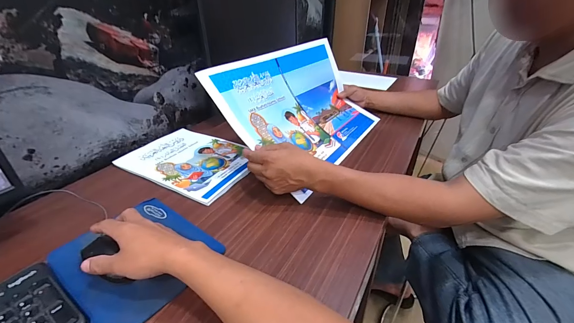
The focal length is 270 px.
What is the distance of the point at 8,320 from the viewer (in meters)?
0.312

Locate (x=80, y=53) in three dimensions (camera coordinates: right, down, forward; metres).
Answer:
(-0.429, -0.225, 0.562)

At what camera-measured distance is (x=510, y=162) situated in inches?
16.23

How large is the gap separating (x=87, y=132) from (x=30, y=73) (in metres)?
0.148

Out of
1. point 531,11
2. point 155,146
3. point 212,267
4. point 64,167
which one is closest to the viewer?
point 212,267

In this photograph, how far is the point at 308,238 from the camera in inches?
17.12

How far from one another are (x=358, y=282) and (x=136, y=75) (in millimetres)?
678

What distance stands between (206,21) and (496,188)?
27.55 inches

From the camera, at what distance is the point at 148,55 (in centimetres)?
68.7

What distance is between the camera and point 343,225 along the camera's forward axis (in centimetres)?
46.1

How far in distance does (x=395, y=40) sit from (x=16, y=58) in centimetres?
249.4

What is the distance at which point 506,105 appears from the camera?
0.563 m

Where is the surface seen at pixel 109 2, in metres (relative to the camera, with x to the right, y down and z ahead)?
(-0.383, -0.345, 0.585)

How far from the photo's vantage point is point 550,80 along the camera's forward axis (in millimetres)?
461

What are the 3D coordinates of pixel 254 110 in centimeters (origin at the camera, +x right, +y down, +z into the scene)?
(-7.1, -11.0, 58.4)

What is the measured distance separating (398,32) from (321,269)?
2.455 meters

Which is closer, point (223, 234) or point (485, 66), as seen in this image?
point (223, 234)

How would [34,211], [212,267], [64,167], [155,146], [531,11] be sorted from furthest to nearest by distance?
[155,146] → [64,167] → [34,211] → [531,11] → [212,267]

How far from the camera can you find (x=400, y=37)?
7.559ft

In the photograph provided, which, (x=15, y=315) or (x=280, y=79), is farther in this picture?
(x=280, y=79)

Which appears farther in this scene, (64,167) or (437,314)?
(64,167)

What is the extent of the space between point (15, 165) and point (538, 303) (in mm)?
967

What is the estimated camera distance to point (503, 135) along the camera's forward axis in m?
0.564
